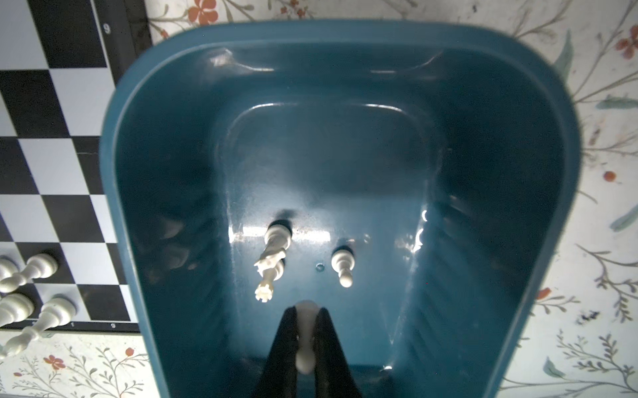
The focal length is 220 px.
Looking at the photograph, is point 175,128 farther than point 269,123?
No

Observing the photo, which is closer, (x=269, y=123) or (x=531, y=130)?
(x=531, y=130)

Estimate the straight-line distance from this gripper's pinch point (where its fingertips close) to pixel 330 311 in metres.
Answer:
0.09

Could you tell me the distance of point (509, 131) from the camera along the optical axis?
0.276 feet

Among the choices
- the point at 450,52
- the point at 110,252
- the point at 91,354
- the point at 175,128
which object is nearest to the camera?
the point at 450,52

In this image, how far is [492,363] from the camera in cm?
10.1

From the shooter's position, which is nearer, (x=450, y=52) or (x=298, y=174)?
(x=450, y=52)

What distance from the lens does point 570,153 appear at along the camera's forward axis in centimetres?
7.0

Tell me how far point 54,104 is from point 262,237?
0.438ft

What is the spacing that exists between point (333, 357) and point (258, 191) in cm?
9.9

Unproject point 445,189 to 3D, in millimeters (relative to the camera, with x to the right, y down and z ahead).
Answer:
(81, -2, 131)

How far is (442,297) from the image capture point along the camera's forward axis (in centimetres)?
13.6

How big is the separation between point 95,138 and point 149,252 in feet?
0.26

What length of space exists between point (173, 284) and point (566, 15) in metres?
0.24

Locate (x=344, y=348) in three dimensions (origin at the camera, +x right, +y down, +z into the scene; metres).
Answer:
(0.030, 0.121, 0.185)

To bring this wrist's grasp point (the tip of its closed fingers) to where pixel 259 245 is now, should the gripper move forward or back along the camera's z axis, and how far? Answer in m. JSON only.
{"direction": "forward", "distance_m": 0.063}

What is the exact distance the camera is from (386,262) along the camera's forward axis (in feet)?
0.52

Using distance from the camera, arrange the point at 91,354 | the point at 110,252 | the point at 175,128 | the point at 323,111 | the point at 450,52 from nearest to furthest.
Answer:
the point at 450,52
the point at 175,128
the point at 323,111
the point at 110,252
the point at 91,354

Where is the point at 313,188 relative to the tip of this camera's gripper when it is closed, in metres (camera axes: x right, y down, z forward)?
(0.005, -0.053, 0.048)

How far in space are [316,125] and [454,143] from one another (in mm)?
76

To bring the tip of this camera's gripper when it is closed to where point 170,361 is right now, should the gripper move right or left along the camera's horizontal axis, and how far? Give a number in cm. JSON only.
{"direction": "left", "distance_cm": 7.0}

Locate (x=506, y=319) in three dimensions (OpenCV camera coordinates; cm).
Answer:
(8.4, 5.0, 9.4)

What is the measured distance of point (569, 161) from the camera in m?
0.07

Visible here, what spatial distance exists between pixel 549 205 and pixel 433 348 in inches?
4.39

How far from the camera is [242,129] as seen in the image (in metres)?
0.13

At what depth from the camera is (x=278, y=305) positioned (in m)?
0.17

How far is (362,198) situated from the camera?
143mm
